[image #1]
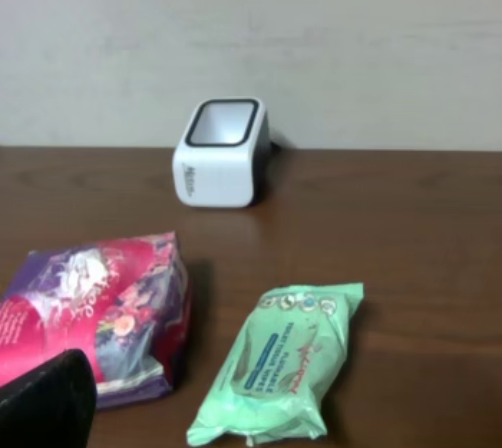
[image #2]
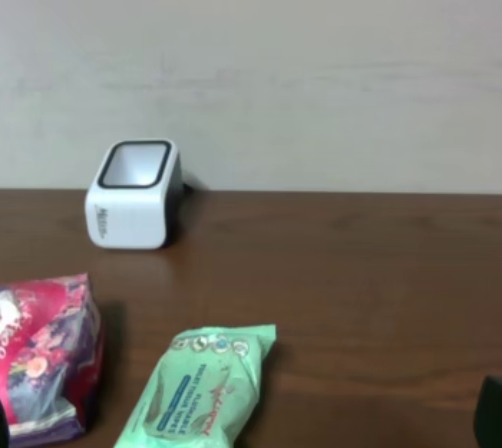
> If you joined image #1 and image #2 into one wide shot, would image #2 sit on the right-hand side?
Yes.
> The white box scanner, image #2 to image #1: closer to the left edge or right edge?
Right edge.
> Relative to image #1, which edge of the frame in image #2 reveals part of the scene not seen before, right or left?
Right.
